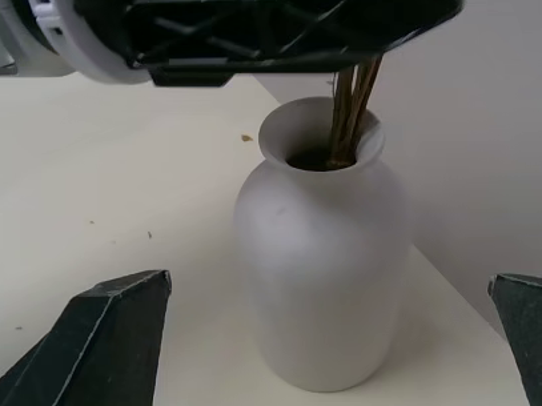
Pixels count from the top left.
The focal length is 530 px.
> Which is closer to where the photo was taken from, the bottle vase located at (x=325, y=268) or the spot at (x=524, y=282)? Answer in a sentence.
Pretty sure it's the spot at (x=524, y=282).
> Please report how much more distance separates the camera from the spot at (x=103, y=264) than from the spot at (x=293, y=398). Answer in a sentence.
My estimate is 6.9 centimeters.
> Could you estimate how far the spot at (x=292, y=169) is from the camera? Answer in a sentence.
The spot at (x=292, y=169) sits about 20.0 centimeters away.
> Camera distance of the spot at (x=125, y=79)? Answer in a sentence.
The camera is 17.2 centimeters from the spot at (x=125, y=79).
